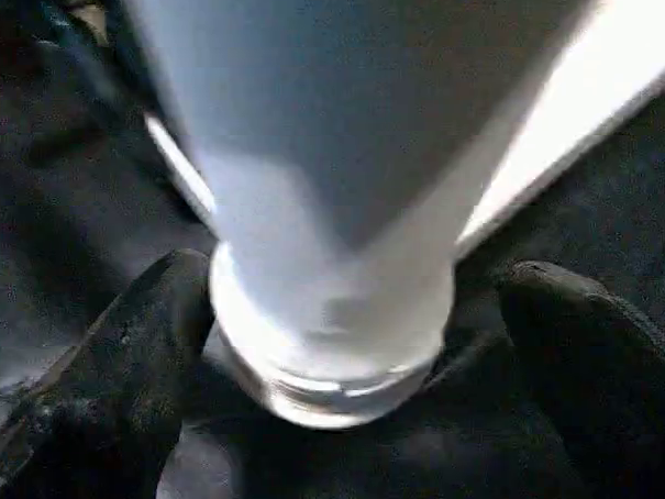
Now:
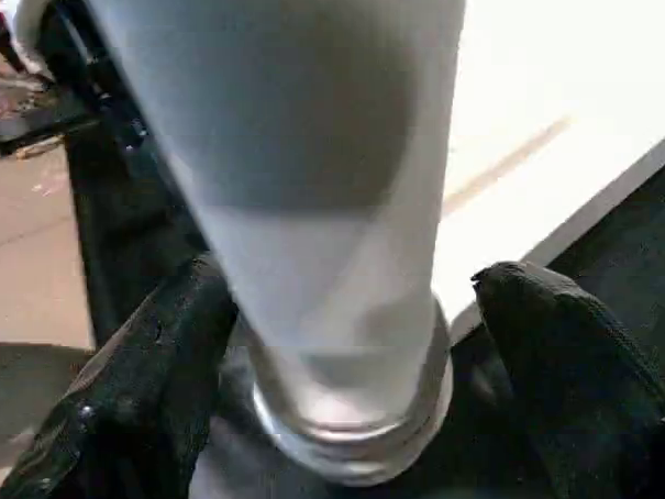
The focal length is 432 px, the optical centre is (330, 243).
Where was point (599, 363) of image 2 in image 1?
on the gripper
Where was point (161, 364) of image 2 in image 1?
on the gripper
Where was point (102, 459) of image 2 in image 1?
on the gripper
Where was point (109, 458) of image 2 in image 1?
on the gripper
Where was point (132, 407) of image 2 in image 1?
on the gripper
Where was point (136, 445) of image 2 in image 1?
on the gripper
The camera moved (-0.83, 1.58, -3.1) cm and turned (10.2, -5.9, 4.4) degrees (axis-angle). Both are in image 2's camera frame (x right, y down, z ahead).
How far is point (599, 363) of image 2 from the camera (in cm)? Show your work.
In image 1: it moves with the camera, so can't triangulate
Depth by eye ≈ 6.5 cm
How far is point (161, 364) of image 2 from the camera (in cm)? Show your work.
In image 1: it moves with the camera, so can't triangulate
Depth by eye ≈ 6.5 cm
